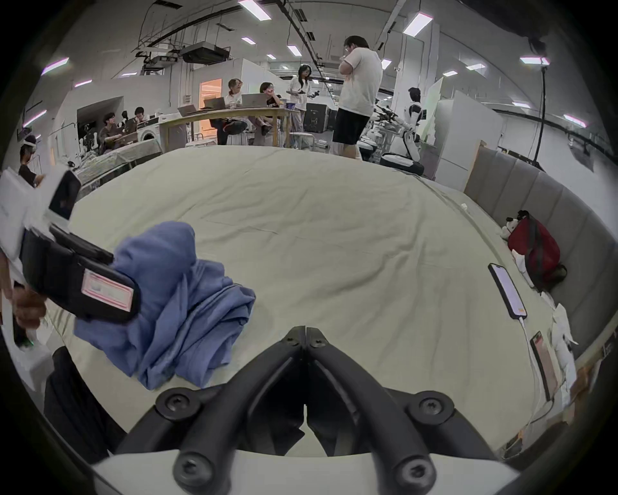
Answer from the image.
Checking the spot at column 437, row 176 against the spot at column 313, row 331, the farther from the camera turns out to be the spot at column 437, row 176.
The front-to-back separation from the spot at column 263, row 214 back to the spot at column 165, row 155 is 49 centimeters.
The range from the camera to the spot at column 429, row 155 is 260 centimeters.
